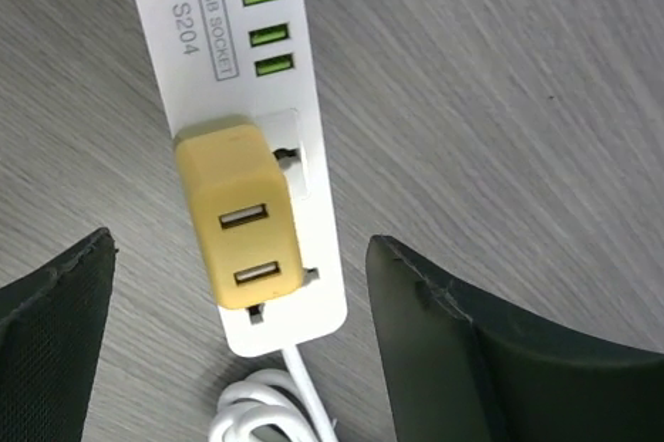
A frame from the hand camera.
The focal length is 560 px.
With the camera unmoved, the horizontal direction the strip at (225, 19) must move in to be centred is right.
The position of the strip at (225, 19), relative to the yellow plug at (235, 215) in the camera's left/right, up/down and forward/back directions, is 0.4 cm left, 5.6 cm up and 2.2 cm forward.
